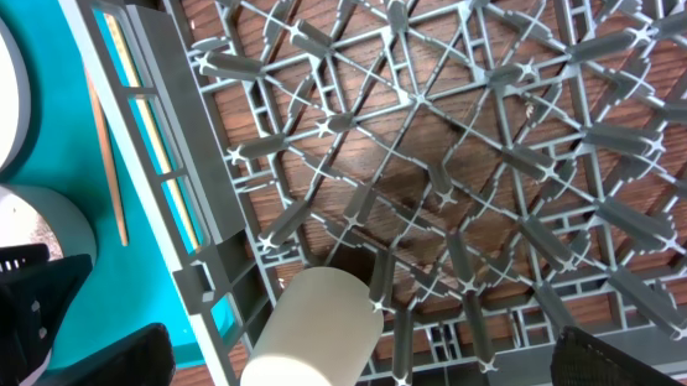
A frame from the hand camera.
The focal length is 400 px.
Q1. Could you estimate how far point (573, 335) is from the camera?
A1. ~0.08 metres

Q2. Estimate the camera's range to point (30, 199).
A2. ~0.32 metres

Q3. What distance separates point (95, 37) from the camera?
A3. ~0.22 metres

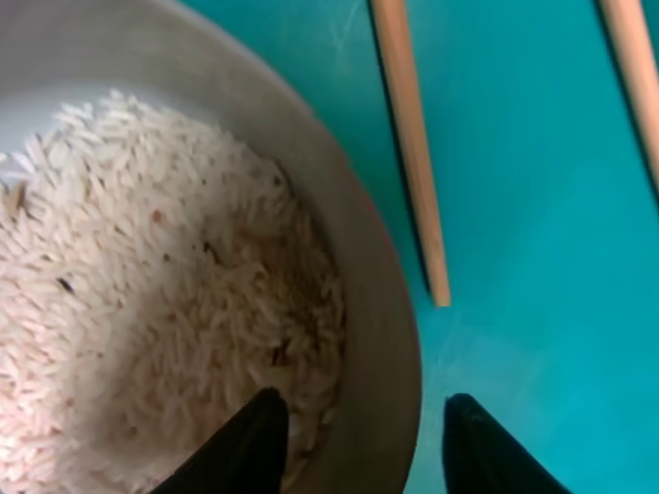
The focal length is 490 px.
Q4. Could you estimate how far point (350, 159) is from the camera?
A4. ~0.11 metres

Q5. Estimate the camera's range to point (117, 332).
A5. ~0.10 metres

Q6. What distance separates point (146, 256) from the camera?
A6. ~0.10 metres

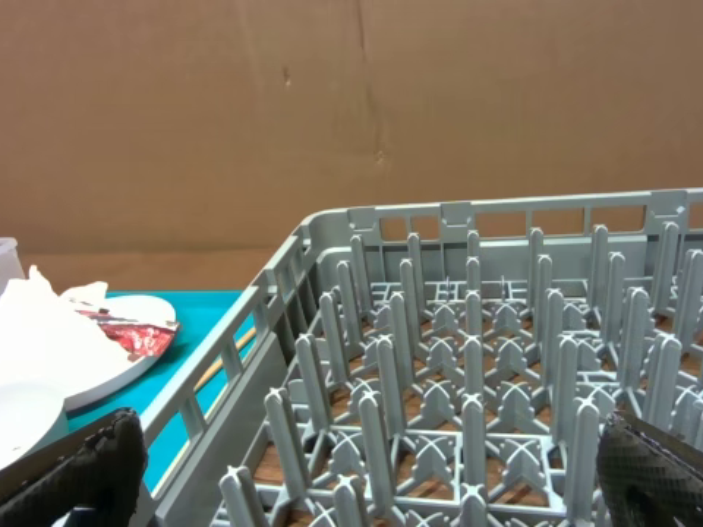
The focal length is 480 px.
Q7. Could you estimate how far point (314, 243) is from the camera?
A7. ~0.48 metres

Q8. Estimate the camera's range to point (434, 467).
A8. ~0.29 metres

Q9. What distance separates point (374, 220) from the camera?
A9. ~0.49 metres

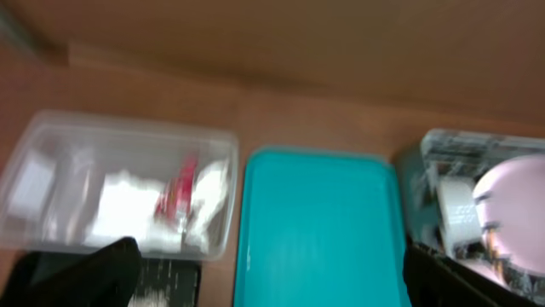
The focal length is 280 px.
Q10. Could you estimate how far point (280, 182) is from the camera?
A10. ~0.54 metres

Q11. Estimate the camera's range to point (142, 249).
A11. ~0.44 metres

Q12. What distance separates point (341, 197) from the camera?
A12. ~0.54 metres

